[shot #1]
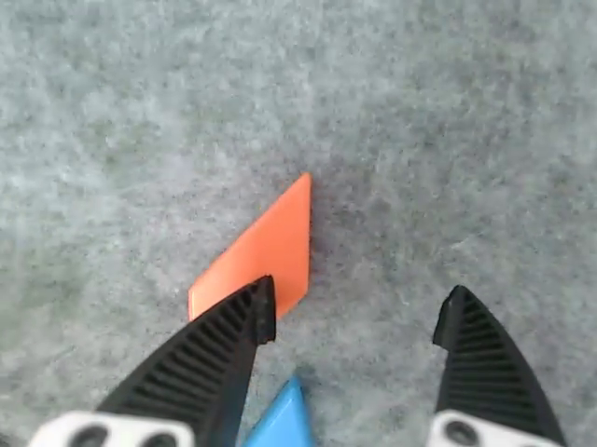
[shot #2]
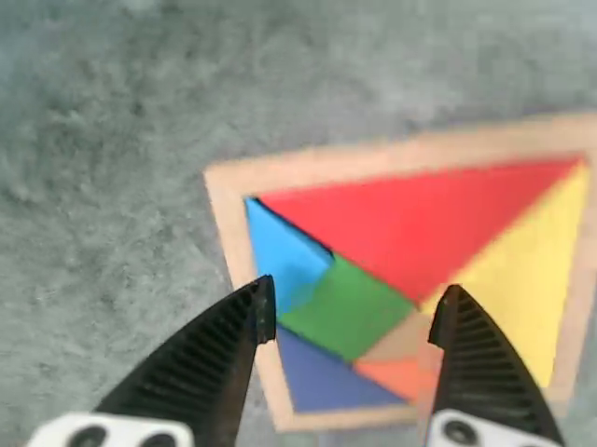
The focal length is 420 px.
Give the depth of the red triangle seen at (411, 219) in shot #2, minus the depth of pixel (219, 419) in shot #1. 0.052 m
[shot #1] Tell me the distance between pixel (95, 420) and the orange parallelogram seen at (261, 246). 0.061 m
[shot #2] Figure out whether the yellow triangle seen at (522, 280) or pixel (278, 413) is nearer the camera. The yellow triangle seen at (522, 280)
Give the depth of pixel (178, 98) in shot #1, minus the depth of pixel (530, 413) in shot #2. 0.046 m
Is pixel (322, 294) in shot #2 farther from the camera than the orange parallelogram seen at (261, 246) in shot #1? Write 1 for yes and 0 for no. 1
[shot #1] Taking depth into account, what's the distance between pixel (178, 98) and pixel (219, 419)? 0.089 m
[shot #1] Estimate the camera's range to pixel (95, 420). 0.072 m
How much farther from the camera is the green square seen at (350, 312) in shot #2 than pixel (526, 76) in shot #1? 0.025 m
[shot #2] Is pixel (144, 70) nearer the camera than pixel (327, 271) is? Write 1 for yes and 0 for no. 1
